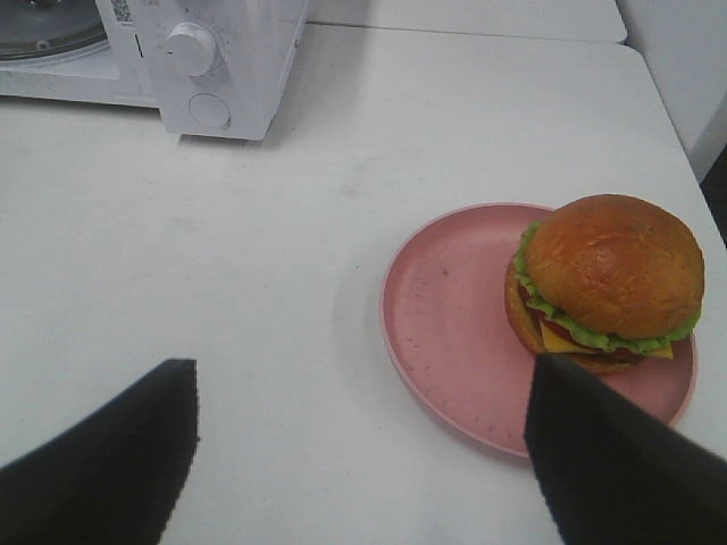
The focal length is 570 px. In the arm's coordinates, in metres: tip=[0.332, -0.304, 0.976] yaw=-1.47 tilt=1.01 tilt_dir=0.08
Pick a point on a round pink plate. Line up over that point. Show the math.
Round pink plate: at (454, 329)
Where the gripper would land: below the image
Offset right in the image ≈ 0.080 m
Offset up in the image ≈ 0.153 m
Image right, in the arm's axes = (cos(yaw), sin(yaw)) = (cos(-1.47), sin(-1.47)) = (0.101, -0.995)
Image up, in the arm's axes = (-sin(yaw), cos(yaw)) = (0.995, 0.101)
Move = offset right × image right + offset up × image up = 0.080 × (0.101, -0.995) + 0.153 × (0.995, 0.101) = (0.160, -0.064) m
New position = tip + move = (0.332, -0.304) + (0.160, -0.064) = (0.492, -0.368) m
Length of the move = √(0.160² + (-0.064)²) = 0.172 m
Lined up before the move (within 0.02 m)? 0.172 ≥ 0.02, so no
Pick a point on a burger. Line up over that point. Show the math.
Burger: at (603, 284)
Where the gripper would land: below the image
Offset right in the image ≈ 0.154 m
Offset up in the image ≈ 0.140 m
Image right, in the arm's axes = (cos(yaw), sin(yaw)) = (cos(-1.47), sin(-1.47)) = (0.101, -0.995)
Image up, in the arm's axes = (-sin(yaw), cos(yaw)) = (0.995, 0.101)
Move = offset right × image right + offset up × image up = 0.154 × (0.101, -0.995) + 0.140 × (0.995, 0.101) = (0.155, -0.139) m
New position = tip + move = (0.332, -0.304) + (0.155, -0.139) = (0.487, -0.443) m
Length of the move = √(0.155² + (-0.139)²) = 0.208 m
Lined up before the move (within 0.02 m)? 0.208 ≥ 0.02, so no
